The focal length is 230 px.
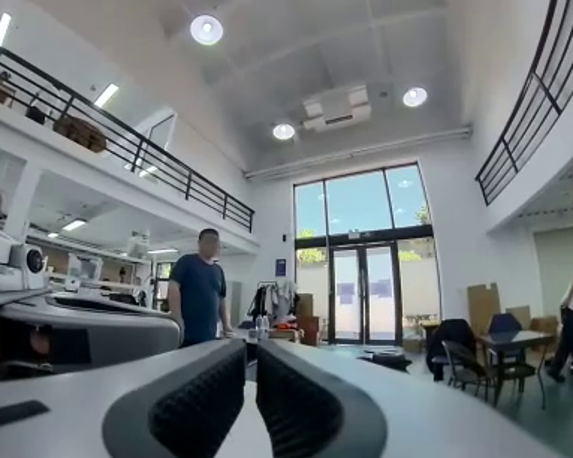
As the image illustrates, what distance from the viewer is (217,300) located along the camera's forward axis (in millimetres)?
1855

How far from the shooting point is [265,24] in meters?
3.32

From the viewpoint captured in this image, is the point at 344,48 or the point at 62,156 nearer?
the point at 62,156

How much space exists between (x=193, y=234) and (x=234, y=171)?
229.5 centimetres

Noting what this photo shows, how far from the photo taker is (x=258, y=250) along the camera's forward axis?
5793 millimetres

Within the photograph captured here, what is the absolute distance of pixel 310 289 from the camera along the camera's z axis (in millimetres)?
5310

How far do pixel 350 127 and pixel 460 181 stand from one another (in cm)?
282.1

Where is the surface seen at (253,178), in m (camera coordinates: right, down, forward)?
(-0.918, -1.435, 6.323)

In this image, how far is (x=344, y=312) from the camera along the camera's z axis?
4951 mm

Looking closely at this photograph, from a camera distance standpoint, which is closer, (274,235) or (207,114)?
(207,114)

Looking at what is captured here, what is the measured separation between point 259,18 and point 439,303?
643.6cm

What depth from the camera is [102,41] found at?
98.52 inches

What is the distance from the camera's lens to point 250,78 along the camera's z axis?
4.35 meters

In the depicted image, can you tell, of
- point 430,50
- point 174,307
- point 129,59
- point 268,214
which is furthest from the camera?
point 268,214

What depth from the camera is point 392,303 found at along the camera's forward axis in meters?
4.64

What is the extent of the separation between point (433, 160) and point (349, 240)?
267.8 centimetres

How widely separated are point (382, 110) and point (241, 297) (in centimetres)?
583.3

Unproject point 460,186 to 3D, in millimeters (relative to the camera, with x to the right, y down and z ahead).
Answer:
(3777, -907, 4375)

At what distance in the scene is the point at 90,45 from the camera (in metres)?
2.44

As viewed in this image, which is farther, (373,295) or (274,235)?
(274,235)

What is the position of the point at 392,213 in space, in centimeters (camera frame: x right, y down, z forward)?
(242.5, -35.5, 503.7)

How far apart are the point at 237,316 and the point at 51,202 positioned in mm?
4665

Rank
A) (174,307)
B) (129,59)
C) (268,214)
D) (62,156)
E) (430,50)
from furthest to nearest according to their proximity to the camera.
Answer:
(268,214) > (430,50) > (129,59) > (62,156) > (174,307)
